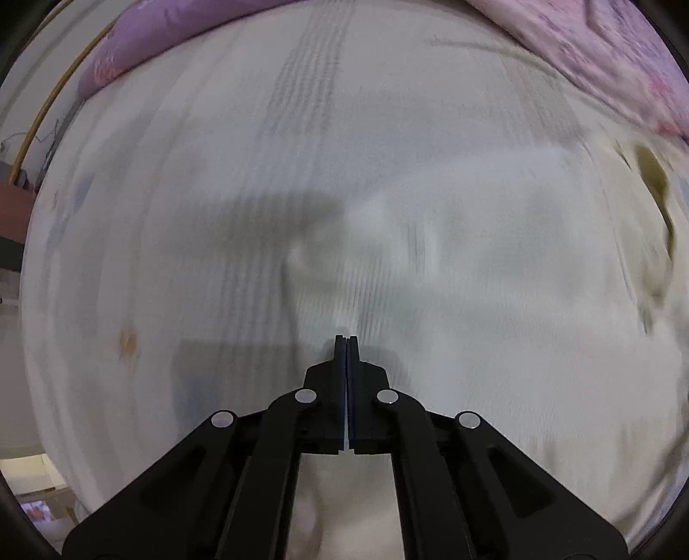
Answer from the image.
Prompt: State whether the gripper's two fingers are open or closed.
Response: closed

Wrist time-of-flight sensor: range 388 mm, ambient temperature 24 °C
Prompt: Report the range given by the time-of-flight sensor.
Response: 388 mm

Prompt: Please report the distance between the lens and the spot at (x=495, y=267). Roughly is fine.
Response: 4 in

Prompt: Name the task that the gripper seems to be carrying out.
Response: handling or folding white cloth

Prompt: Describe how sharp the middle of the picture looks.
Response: blurry, with vertical motion smearing

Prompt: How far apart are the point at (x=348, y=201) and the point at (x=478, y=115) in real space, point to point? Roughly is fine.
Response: 4 in

